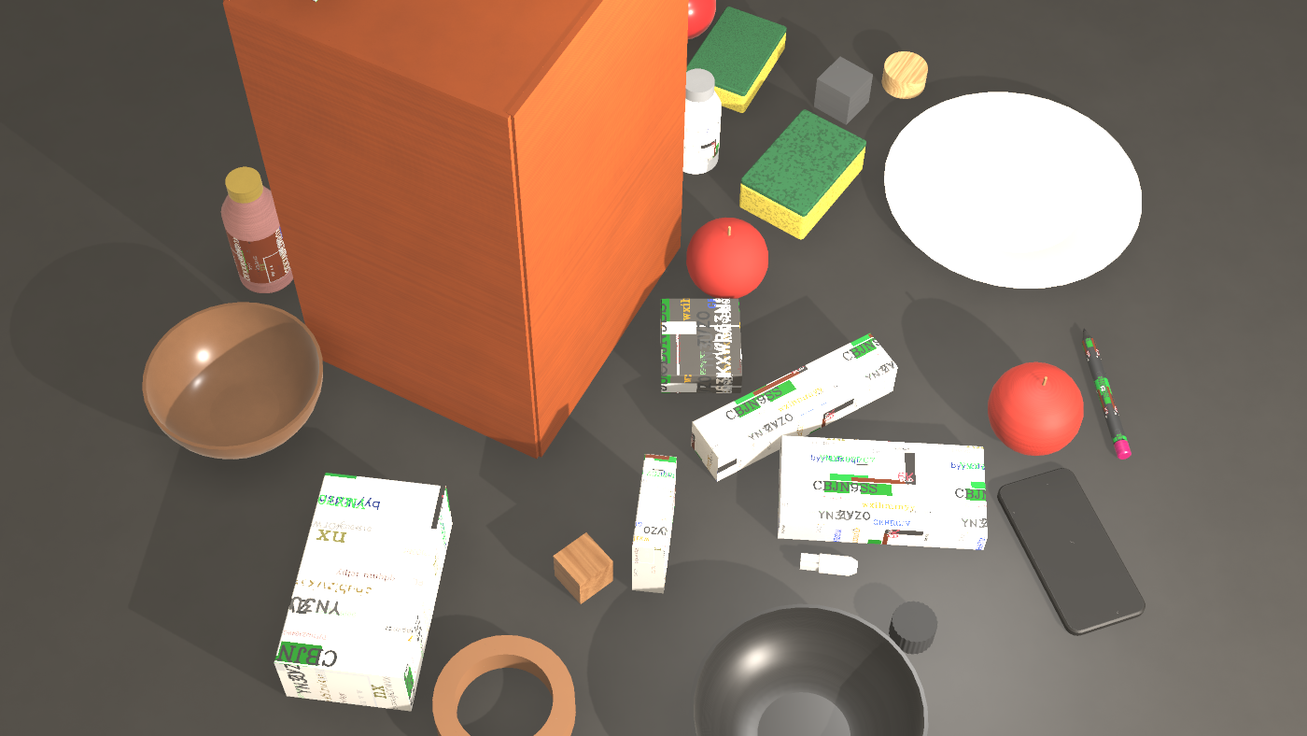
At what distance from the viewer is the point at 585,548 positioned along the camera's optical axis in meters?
1.441

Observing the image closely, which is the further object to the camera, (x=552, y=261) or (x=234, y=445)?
(x=234, y=445)

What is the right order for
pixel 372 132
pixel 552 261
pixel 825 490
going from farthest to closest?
1. pixel 825 490
2. pixel 552 261
3. pixel 372 132

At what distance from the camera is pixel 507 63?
1.207 metres

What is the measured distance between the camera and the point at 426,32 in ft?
4.014

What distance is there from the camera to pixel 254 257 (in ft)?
5.192

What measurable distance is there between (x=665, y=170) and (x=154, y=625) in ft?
1.842

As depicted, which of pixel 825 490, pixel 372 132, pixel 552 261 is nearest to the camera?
pixel 372 132

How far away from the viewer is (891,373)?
1.542m

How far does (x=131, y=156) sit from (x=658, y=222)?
1.745ft

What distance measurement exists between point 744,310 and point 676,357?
99 mm

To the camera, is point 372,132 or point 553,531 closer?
point 372,132

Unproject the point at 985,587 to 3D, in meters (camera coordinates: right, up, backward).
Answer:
(0.271, -0.179, -1.463)

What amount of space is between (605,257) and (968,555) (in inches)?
15.23

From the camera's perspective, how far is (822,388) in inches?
60.07

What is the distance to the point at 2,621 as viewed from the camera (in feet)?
4.717

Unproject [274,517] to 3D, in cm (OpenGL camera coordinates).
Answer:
(-31.6, -12.5, -149.4)

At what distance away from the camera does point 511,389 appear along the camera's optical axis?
4.783 feet

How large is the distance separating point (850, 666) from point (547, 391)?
330mm

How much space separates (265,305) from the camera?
5.067ft

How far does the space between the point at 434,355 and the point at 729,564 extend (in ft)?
0.975

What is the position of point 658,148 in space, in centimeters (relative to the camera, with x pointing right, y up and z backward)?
(0.4, 18.2, -148.5)
